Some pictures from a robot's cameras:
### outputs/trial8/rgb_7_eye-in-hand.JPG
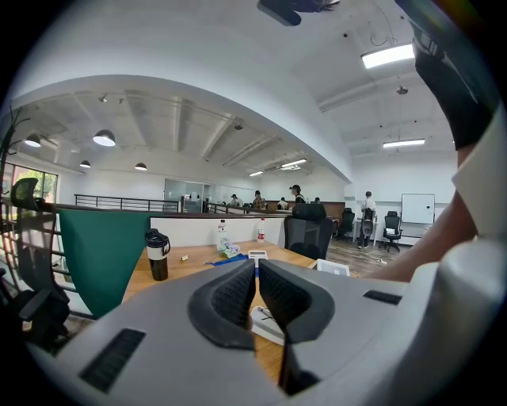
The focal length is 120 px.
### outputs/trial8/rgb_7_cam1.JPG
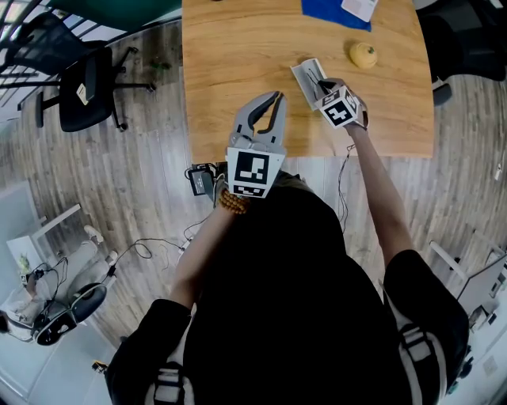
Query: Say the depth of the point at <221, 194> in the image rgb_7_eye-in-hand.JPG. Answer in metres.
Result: 5.39 metres, roughly.
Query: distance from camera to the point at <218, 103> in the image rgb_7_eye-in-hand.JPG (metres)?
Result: Maybe 1.01 metres.
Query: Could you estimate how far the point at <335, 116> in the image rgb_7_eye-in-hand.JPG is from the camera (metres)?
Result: Estimated at 2.22 metres.
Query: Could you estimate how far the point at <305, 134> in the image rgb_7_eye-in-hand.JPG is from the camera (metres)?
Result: Looks like 1.73 metres.
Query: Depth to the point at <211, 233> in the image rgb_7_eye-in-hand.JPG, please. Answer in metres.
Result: Approximately 0.86 metres.
